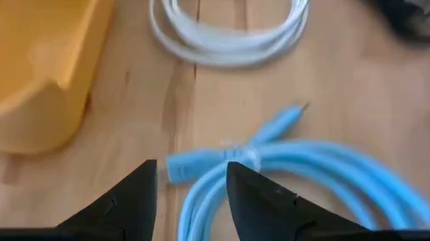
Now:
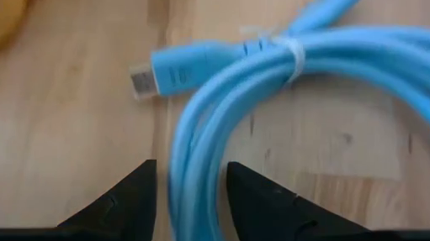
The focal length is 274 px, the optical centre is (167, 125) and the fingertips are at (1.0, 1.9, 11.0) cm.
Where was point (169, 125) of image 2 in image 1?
[177, 205]
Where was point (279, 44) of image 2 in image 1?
[245, 152]
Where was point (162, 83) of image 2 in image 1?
[173, 176]
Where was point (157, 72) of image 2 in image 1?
[170, 171]
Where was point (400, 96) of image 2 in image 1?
[327, 188]
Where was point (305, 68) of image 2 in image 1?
[261, 169]
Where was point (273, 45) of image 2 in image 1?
[241, 153]
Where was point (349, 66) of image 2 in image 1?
[293, 168]
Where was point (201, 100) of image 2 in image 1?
[198, 191]
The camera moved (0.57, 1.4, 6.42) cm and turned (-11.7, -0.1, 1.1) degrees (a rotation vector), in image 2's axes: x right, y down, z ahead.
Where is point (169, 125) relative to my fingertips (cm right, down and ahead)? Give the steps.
Match in image 1: (177, 205)
Lens distortion: small
Corrected for the turn = (177, 205) rotated by (11.7, 0.1, -1.1) degrees = (178, 147)
Disparity in y = 147 - 125 = 22 px
Pixels from centre = 147 - 125 = 22 px
Depth = (focal length * move down - pixels from centre * move ahead) / disparity = (274 * 1.4 - 22 * 6.42) / 22 = (383.6 - 141.24) / 22 = 242.36 / 22 = 11.0 cm
Right of the camera = (x - centre x) * depth / focal length = (169 - 167) * 11.0 / 274 = 0.1 cm
Down from the camera = (y - centre y) * depth / focal length = (125 - 125) * 11.0 / 274 = 0.0 cm
From the fingertips = (right, down, depth) - fingertips = (0.1, 0.0, 11.0) - (1.0, 1.9, 11.0) = (-0.9, -1.9, 0.0) cm
Would the fingertips close on that exact spot? maybe
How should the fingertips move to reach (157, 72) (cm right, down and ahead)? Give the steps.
Match in image 1: (170, 171)
Lens distortion: small
Corrected for the turn = (170, 171) rotated by (11.7, 0.1, -1.1) degrees = (171, 115)
Disparity in y = 115 - 72 = 43 px
Pixels from centre = 115 - 125 = -10 px
Depth = (focal length * move down - pixels from centre * move ahead) / disparity = (274 * 1.4 - (-10) * 6.42) / 43 = (383.6 - (-64.2)) / 43 = 447.8 / 43 = 10.4 cm
Right of the camera = (x - centre x) * depth / focal length = (157 - 167) * 10.4 / 274 = -0.4 cm
Down from the camera = (y - centre y) * depth / focal length = (72 - 125) * 10.4 / 274 = -2.0 cm
From the fingertips = (right, down, depth) - fingertips = (-0.4, -2.0, 10.4) - (1.0, 1.9, 11.0) = (-1.4, -3.9, -0.6) cm
Would the fingertips close on that exact spot? no
